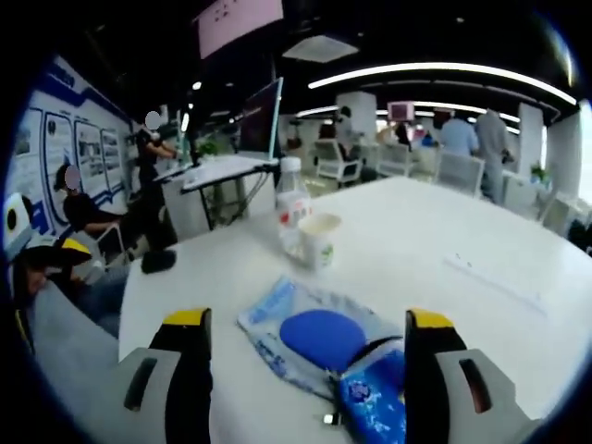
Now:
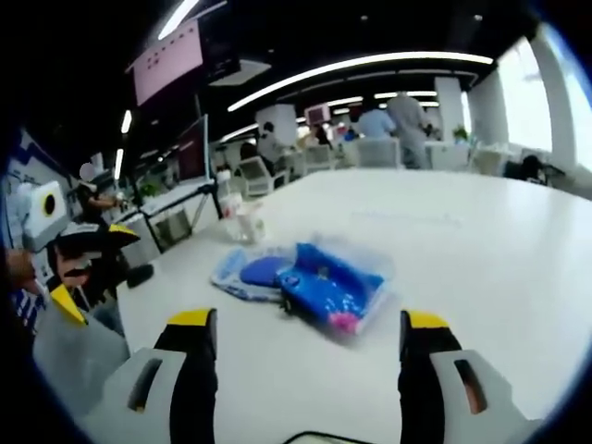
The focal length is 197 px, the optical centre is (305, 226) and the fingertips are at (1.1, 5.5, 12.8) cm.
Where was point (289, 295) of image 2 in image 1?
[348, 412]
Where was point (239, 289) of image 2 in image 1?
[274, 353]
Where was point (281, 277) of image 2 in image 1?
[346, 382]
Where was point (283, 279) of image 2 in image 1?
[347, 388]
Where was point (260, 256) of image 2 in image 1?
[317, 305]
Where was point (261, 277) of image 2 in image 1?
[310, 347]
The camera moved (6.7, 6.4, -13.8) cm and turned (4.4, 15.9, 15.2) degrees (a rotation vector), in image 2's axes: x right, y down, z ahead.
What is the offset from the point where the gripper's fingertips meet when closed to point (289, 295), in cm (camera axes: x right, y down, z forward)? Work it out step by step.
In image 1: (348, 412)
Lens distortion: too large to triangulate
Estimated depth ≈ 25.0 cm
Right of the camera ≈ -2.1 cm
Down from the camera ≈ 9.2 cm
Offset = (right, down, depth) - fingertips = (-2.1, 9.2, 25.0) - (1.1, 5.5, 12.8) = (-3.2, 3.7, 12.2) cm
If I closed now, would that point be between the fingertips? no
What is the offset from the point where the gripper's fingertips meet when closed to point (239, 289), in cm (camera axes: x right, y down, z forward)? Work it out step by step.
In image 1: (274, 353)
Lens distortion: too large to triangulate
Estimated depth ≈ 30.1 cm
Right of the camera ≈ -11.0 cm
Down from the camera ≈ 10.4 cm
Offset = (right, down, depth) - fingertips = (-11.0, 10.4, 30.1) - (1.1, 5.5, 12.8) = (-12.1, 4.9, 17.3) cm
If I closed now, would that point be between the fingertips? no
